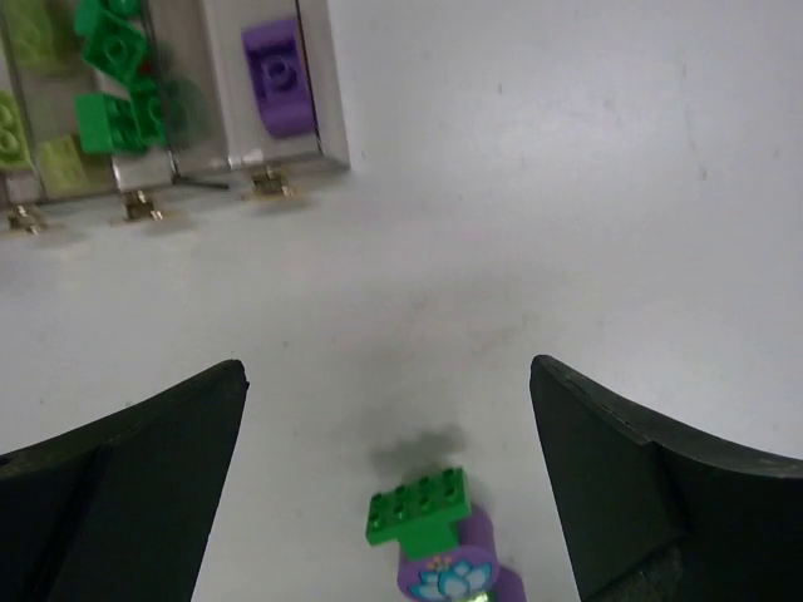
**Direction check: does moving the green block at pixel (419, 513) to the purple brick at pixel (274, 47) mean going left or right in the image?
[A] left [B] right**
[A] left

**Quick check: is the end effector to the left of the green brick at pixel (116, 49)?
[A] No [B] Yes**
[A] No

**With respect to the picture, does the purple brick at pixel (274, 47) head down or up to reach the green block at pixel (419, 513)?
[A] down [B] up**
[A] down

